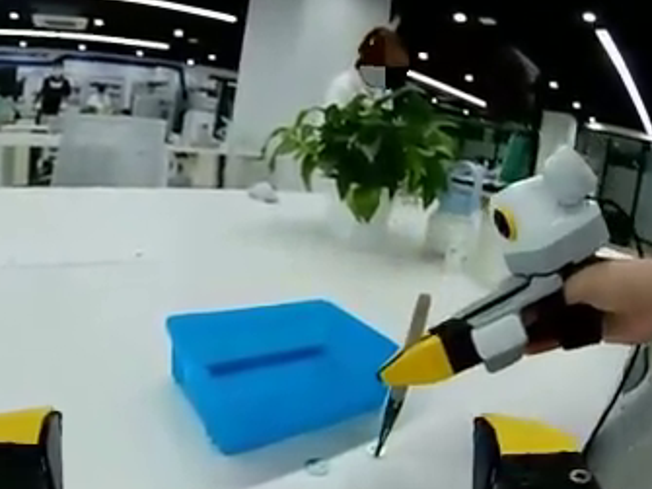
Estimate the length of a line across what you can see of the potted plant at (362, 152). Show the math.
True size ~ 23.2 cm
Edge pixels: (350, 102), (378, 214)
Size in pixels = sqrt((378 - 350)**2 + (214 - 102)**2) = 115 px
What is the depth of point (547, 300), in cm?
20.8
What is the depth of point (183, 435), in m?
0.26
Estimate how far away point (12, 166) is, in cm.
247.9
